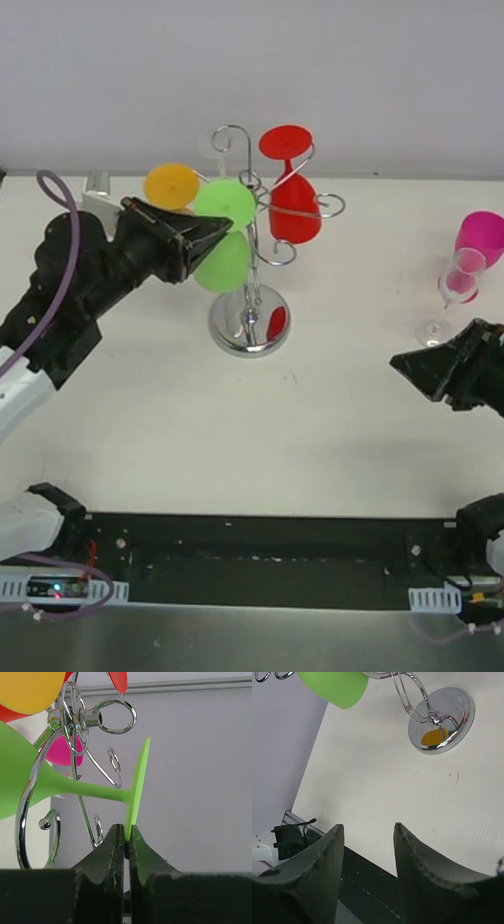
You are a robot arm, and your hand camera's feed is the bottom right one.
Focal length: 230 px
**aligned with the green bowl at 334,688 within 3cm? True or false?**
false

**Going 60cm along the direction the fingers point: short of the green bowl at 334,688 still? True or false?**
false

